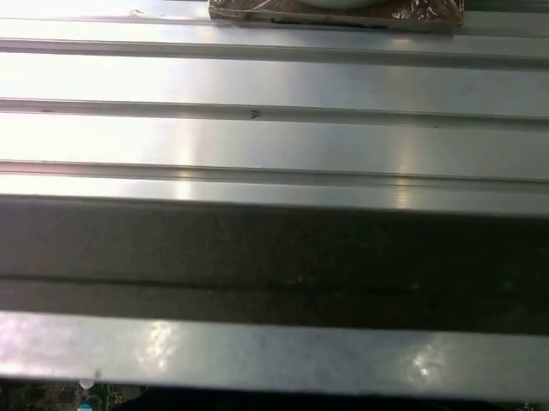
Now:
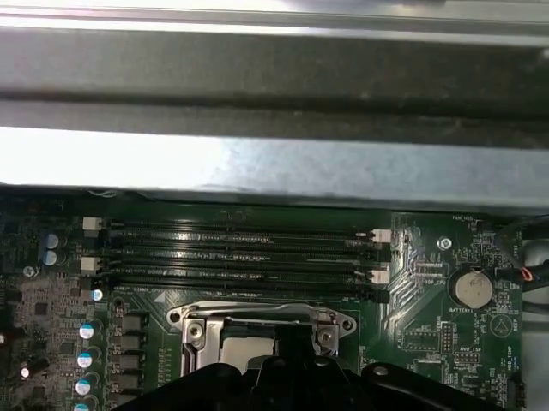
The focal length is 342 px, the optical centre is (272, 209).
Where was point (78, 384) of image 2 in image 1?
out of view
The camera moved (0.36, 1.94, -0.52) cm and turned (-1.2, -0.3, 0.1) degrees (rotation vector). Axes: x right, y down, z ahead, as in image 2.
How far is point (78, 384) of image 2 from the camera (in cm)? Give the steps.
In image 1: out of view, so can't triangulate
Depth ≈ 17.4 cm
